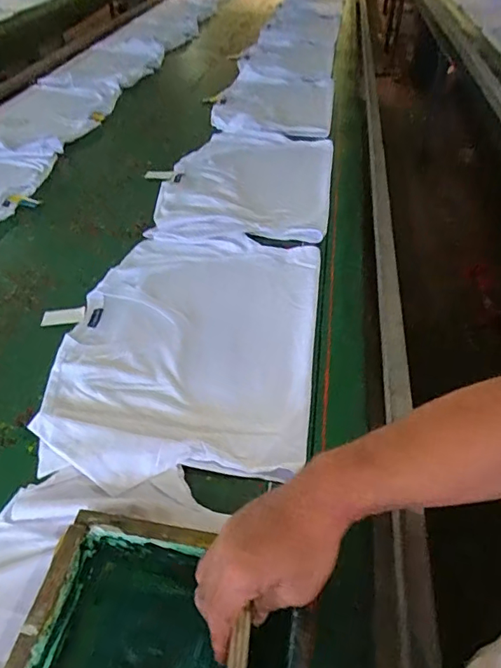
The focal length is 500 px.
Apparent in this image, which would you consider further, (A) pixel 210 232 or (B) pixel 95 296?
(A) pixel 210 232

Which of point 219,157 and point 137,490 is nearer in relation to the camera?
point 137,490

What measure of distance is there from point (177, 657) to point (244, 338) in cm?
44.0

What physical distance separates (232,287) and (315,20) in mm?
2192

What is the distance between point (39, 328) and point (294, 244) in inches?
19.64

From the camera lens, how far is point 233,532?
0.41 m

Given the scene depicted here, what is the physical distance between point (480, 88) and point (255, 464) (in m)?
1.60

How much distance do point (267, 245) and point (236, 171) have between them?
311 mm

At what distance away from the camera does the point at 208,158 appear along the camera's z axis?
1.27 m

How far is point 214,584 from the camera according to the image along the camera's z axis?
398mm

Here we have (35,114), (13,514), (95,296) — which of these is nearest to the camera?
(13,514)

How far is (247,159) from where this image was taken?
1273 mm

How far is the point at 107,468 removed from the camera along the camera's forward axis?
0.61 metres

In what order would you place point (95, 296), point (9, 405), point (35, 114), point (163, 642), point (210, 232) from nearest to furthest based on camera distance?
point (163, 642)
point (9, 405)
point (95, 296)
point (210, 232)
point (35, 114)

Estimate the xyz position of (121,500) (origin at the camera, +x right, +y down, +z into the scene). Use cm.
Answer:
(-14.8, 19.1, 57.6)

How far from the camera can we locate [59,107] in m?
1.50

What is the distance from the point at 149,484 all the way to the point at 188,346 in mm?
246

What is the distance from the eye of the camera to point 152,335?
0.81 meters

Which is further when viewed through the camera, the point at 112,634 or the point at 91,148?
the point at 91,148

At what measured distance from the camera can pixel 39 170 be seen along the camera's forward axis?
1253 millimetres

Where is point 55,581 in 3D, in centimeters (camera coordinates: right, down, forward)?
(-19.1, 24.2, 49.1)

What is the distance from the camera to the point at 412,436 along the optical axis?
413 millimetres

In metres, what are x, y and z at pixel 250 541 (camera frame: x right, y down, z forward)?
(0.000, 0.163, 0.393)
